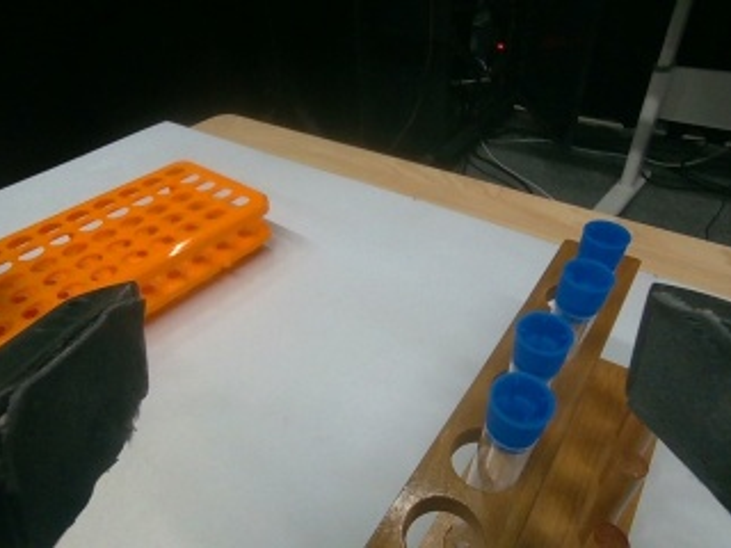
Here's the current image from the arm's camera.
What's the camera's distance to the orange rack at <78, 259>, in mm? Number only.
326
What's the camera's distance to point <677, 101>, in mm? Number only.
1462
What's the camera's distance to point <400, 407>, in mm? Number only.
280
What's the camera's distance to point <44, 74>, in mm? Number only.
1002
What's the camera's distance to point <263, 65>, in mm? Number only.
1630
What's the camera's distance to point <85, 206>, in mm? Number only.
381
